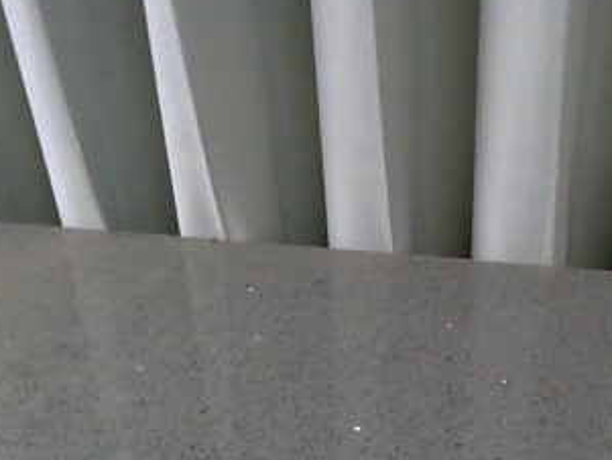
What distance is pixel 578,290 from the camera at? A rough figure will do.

0.64m

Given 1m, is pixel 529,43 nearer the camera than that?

Yes

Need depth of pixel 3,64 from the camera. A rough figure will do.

0.78m

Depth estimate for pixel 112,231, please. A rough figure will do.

0.80m

